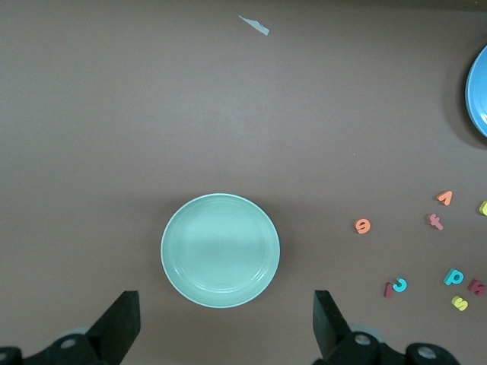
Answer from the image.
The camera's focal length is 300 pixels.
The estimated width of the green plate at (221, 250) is 19.8 centimeters.
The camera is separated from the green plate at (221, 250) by 51.4 centimeters.
